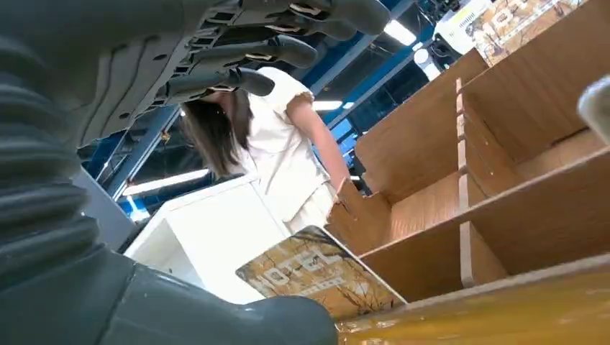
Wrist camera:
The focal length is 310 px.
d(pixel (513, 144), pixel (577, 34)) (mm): 53
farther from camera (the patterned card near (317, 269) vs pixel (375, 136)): pixel (375, 136)
